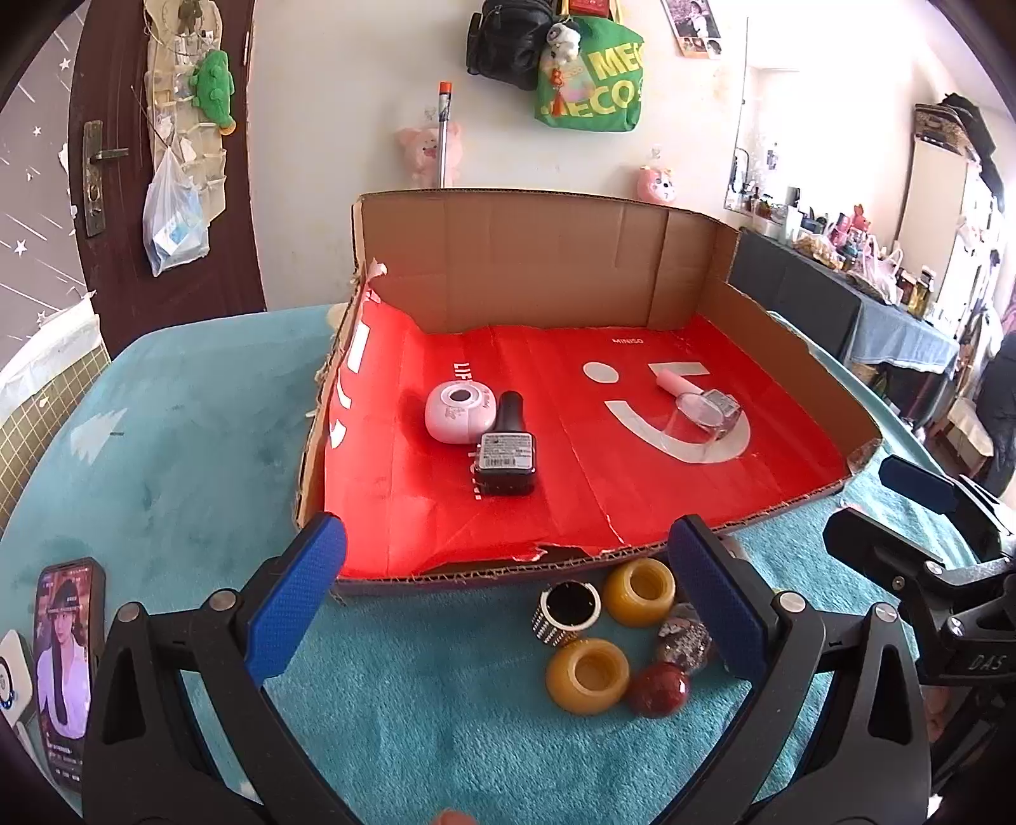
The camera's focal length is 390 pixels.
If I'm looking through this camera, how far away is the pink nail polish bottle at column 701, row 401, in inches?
approx. 10.0 in

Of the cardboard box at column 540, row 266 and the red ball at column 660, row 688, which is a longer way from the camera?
the cardboard box

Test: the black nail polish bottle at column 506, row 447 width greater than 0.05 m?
no

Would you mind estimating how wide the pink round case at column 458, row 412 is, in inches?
approx. 1.8 in

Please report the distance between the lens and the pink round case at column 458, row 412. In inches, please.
approx. 9.5 in

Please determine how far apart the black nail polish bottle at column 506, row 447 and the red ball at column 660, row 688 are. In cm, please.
approx. 15.1 cm

